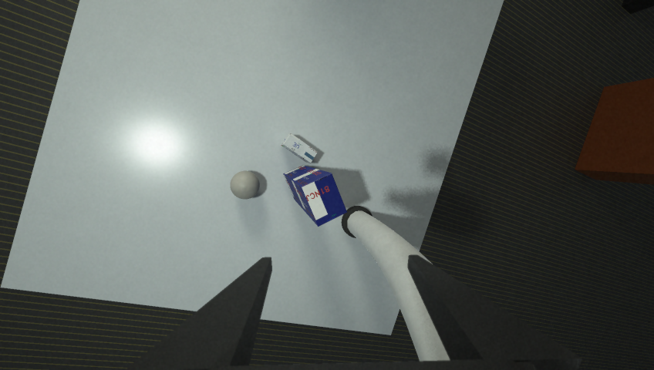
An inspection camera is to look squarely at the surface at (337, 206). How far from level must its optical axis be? about 90 deg
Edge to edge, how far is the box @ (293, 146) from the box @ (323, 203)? about 1.1 centimeters
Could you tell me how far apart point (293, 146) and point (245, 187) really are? about 14.3 centimeters
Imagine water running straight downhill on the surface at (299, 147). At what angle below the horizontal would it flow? about 0 deg
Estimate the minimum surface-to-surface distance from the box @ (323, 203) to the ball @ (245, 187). about 6.1 centimeters
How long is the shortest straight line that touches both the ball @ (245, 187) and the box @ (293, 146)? about 9.6 centimeters
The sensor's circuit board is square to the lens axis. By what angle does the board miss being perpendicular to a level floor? about 72 deg
